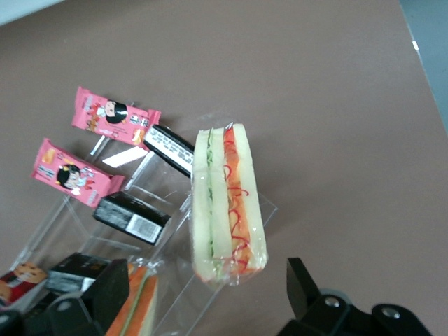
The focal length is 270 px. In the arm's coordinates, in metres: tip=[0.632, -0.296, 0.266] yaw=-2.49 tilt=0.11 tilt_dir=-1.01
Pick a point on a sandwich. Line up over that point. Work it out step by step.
Sandwich: at (228, 203)
Going straight down, the gripper lands at: (212, 245)
Error right in the picture ≈ 0.012 m
Error up in the picture ≈ 0.025 m
Picture right, in the arm's axes = (cos(yaw), sin(yaw)) = (cos(-2.49), sin(-2.49)) = (-0.795, -0.606)
Picture up, in the arm's axes = (-sin(yaw), cos(yaw)) = (0.606, -0.795)
Move = error right × picture right + error up × picture up = 0.012 × (-0.795, -0.606) + 0.025 × (0.606, -0.795) = (0.006, -0.027) m
New position = tip + move = (0.632, -0.296) + (0.006, -0.027) = (0.638, -0.323) m
Length of the move = √(0.006² + (-0.027)²) = 0.028 m
Lined up before the move (within 0.02 m)? 0.028 ≥ 0.02, so no
